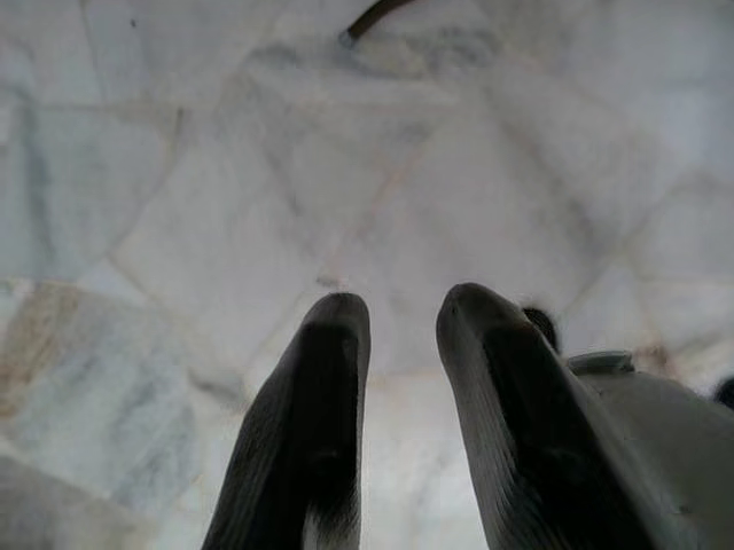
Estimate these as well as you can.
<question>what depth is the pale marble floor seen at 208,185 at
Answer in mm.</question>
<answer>Around 804 millimetres</answer>
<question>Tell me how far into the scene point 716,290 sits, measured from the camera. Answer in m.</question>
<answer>Around 0.624 metres</answer>
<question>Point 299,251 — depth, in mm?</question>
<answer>Around 749 millimetres</answer>
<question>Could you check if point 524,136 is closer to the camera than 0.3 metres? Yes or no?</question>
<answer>No</answer>
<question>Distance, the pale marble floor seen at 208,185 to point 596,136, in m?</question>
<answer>Around 0.611 metres</answer>
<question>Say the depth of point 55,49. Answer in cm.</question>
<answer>Around 88.3 centimetres</answer>
